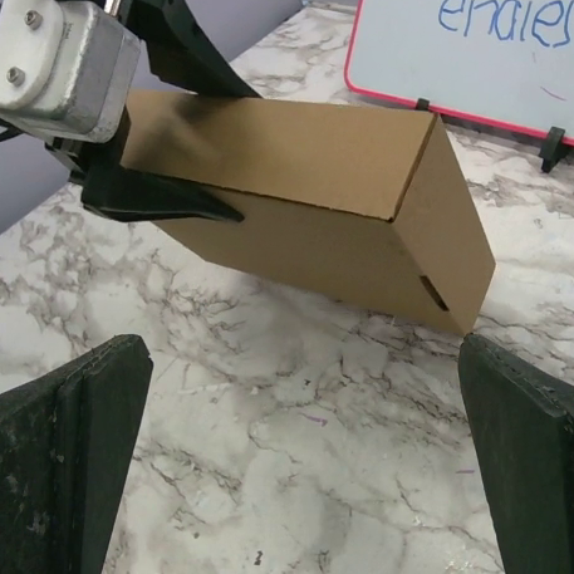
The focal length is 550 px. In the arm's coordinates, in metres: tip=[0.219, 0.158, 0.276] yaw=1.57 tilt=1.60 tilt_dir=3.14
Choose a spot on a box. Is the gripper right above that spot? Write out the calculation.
Box: at (338, 175)
Where the gripper would land: below the picture
Error right in the picture ≈ 0.002 m
Error up in the picture ≈ 0.126 m
Picture right, in the arm's axes = (cos(yaw), sin(yaw)) = (cos(1.57), sin(1.57)) = (0.001, 1.000)
Picture up, in the arm's axes = (-sin(yaw), cos(yaw)) = (-1.000, 0.001)
Move = error right * picture right + error up * picture up = 0.002 * (0.001, 1.000) + 0.126 * (-1.000, 0.001) = (-0.126, 0.002) m
Goal = tip + move = (0.219, 0.158) + (-0.126, 0.002) = (0.093, 0.160) m
Distance to move = sqrt((-0.126)^2 + 0.002^2) = 0.126 m
Lined up (within 0.02 m)? 0.126 >= 0.02, so no
